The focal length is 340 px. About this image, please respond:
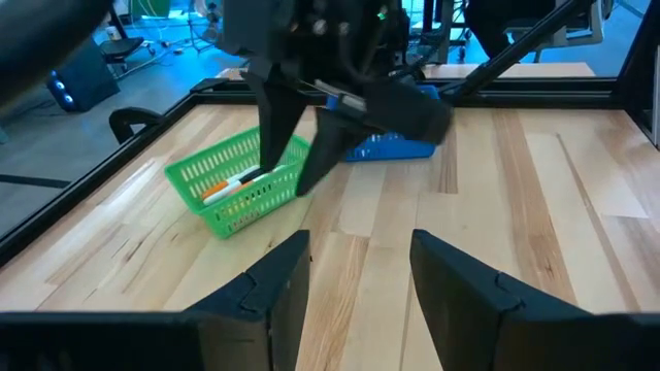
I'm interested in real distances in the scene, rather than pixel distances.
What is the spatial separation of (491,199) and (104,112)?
3.327 meters

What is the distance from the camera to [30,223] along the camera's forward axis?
1.323ft

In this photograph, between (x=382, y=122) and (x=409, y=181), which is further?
(x=409, y=181)

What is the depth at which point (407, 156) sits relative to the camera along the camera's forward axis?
17.22 inches

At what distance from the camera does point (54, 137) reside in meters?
2.591

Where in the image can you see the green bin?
(242, 186)

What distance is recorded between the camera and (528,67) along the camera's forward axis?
1.965ft

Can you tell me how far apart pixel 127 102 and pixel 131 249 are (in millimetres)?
3167

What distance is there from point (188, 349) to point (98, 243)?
43.6 centimetres

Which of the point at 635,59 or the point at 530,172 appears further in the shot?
the point at 635,59

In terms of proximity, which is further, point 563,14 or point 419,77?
point 419,77

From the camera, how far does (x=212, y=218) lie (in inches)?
13.44

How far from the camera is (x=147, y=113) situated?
570 mm

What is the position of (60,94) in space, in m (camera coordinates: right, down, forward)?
(-2.376, -0.826, 2.888)

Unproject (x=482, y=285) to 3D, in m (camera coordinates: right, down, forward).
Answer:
(0.031, 0.020, 0.069)

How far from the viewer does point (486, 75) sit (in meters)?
0.505

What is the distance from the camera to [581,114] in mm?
480

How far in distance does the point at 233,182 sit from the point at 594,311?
1.258 feet
